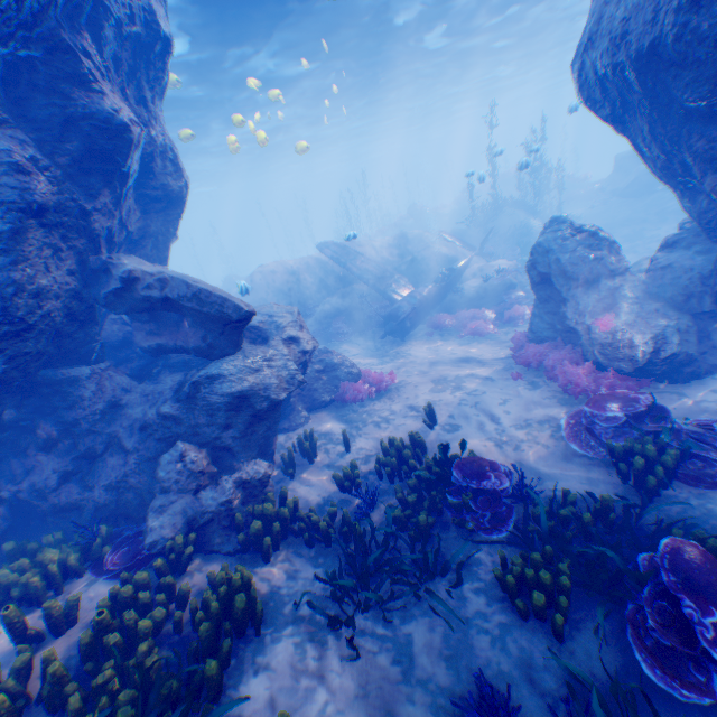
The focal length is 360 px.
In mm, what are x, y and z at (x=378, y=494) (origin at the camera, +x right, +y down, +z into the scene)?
(402, 2790, 7348)

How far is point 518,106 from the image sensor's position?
59281 millimetres

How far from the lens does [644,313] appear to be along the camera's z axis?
812 cm

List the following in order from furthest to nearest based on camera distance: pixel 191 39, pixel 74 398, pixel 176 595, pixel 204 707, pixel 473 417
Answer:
pixel 191 39
pixel 473 417
pixel 74 398
pixel 176 595
pixel 204 707

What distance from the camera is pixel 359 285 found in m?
20.0

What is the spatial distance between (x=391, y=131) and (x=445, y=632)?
185 feet

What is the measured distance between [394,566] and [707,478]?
4946mm

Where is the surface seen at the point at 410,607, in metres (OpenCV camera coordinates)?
(0.74, 3.53, 5.07)

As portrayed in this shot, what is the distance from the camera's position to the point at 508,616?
4.71m

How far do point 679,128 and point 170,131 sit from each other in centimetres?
2810

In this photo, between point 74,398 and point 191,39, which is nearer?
point 74,398

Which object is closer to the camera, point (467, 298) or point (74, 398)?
point (74, 398)

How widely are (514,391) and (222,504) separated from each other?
7.27m

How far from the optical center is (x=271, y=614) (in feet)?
16.9

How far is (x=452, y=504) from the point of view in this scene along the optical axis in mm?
6203

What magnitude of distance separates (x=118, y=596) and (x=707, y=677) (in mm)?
6907

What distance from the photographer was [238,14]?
13555 millimetres

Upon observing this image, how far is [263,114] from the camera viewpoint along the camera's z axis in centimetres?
2642

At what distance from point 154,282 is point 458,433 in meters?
7.17

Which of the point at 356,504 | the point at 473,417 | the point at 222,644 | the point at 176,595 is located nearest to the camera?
the point at 222,644

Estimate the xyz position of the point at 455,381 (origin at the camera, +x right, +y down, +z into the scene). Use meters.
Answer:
(2.85, 0.68, 10.54)

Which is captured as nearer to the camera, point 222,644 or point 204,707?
point 204,707

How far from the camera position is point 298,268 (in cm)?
2088
